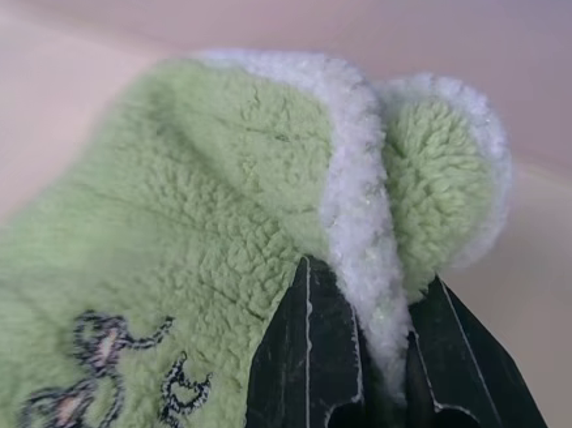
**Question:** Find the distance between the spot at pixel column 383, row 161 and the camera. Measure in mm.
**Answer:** 79 millimeters.

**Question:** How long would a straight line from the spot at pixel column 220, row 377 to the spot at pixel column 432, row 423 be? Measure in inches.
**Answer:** 1.8 inches.

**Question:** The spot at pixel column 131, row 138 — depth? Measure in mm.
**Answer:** 117 millimeters.

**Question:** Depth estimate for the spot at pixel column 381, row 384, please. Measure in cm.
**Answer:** 6.7 centimeters.

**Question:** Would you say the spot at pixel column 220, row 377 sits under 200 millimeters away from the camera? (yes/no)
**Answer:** Yes.

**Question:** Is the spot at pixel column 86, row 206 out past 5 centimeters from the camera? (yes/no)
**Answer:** Yes.

